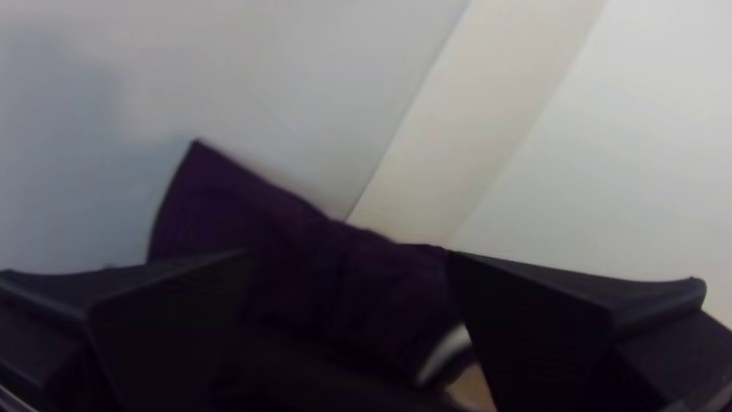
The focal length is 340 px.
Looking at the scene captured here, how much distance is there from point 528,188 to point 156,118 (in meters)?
1.258

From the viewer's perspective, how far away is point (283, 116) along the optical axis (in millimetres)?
309

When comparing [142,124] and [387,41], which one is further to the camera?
[387,41]

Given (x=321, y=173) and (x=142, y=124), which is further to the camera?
(x=321, y=173)

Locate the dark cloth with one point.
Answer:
(314, 274)

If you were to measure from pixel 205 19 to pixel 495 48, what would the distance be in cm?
48.7

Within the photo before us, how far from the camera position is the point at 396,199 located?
25.80 inches

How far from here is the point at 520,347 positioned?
0.237ft

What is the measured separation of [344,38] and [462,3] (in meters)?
0.187

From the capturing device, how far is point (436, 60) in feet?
1.369

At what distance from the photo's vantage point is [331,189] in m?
0.466

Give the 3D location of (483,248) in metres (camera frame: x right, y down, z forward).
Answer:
(0.489, 0.183, 1.371)

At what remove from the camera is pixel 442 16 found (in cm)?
35.9

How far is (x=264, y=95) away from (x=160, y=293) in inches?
9.76

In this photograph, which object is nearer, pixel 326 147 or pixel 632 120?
pixel 326 147

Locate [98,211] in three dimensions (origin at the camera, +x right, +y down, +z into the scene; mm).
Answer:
(-219, 11, 220)

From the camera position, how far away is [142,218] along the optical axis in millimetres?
259

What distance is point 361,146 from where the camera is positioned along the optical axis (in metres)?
0.444
